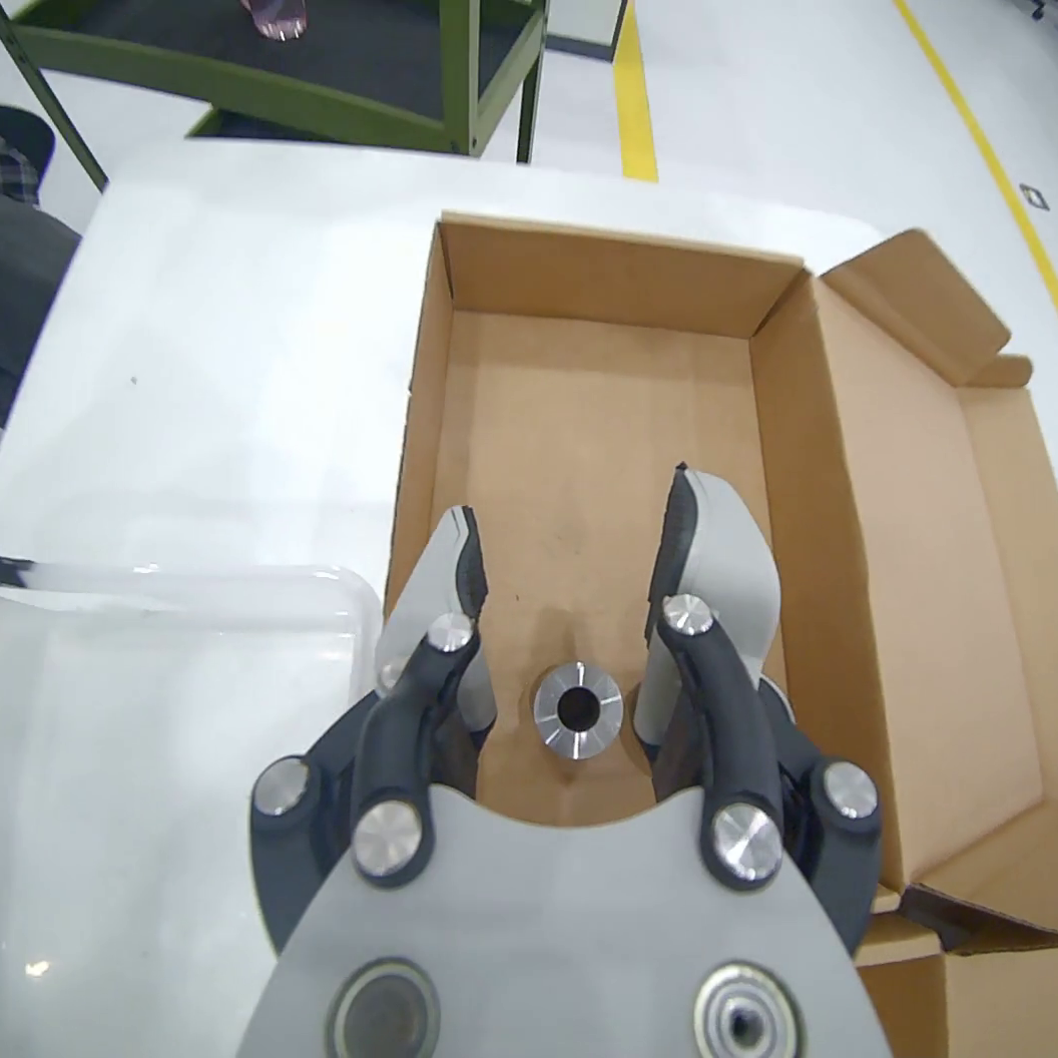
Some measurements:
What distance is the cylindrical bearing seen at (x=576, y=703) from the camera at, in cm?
20.6
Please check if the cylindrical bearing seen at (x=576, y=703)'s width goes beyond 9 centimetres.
no
